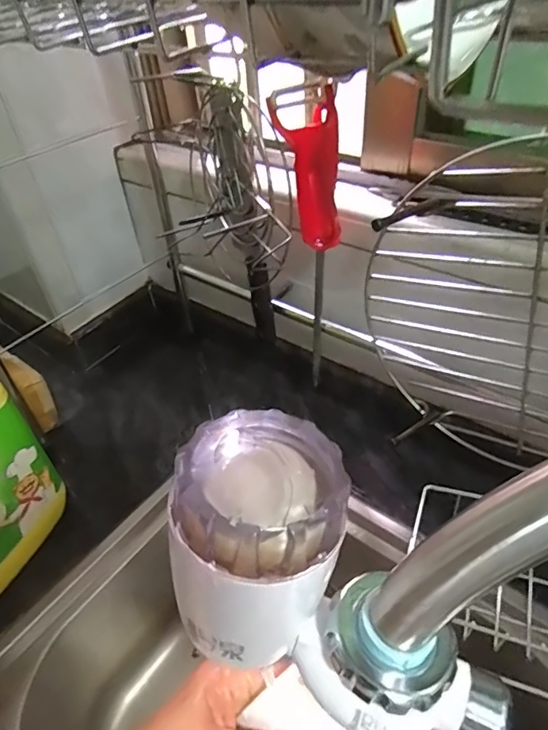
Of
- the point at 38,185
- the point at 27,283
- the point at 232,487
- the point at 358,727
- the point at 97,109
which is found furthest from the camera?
the point at 27,283

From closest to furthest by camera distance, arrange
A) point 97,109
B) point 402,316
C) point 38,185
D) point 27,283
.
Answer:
point 402,316, point 38,185, point 97,109, point 27,283

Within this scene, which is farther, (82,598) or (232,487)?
(82,598)

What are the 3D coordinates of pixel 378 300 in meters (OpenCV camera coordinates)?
(0.102, -0.063, 0.474)

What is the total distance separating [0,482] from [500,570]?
433mm

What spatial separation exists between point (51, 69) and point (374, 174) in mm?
387

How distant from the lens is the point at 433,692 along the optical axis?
0.552 feet

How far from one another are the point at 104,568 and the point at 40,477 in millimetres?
116

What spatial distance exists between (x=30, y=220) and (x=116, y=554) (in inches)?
16.01

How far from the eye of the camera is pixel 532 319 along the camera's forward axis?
0.384 metres

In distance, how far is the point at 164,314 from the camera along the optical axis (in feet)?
2.683

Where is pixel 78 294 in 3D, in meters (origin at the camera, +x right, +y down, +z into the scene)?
(-0.272, -0.098, 0.673)

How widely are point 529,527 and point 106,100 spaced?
0.712m

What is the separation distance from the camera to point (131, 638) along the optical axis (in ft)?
1.927

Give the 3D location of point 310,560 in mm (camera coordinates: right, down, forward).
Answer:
(11, 62, 154)

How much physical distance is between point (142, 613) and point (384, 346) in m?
0.424

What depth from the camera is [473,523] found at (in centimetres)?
14.7

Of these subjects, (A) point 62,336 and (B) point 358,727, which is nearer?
(B) point 358,727

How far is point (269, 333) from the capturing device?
58.9 centimetres

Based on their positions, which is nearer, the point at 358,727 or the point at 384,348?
the point at 358,727

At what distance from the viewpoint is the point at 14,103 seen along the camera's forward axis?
575 mm

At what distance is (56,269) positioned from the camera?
2.108 feet

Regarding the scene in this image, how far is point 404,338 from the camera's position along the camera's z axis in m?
0.484
